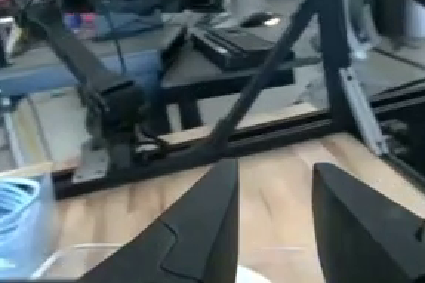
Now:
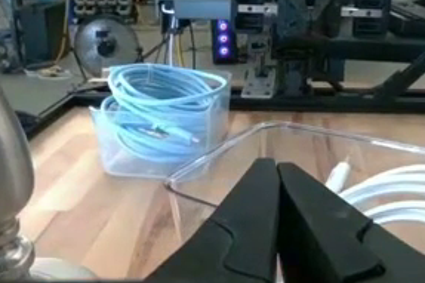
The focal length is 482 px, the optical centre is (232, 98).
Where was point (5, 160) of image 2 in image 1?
out of view
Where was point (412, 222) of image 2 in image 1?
out of view
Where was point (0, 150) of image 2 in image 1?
out of view
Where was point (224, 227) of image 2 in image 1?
on the gripper
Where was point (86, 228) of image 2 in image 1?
out of view
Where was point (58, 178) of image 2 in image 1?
out of view
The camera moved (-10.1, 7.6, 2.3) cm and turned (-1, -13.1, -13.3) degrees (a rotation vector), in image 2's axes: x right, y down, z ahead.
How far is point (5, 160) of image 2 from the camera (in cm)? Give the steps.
Same point in image 1: out of view, so can't triangulate
Depth by eye ≈ 25.7 cm
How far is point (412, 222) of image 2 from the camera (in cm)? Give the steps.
Same point in image 1: out of view, so can't triangulate
Depth by eye ≈ 37.8 cm
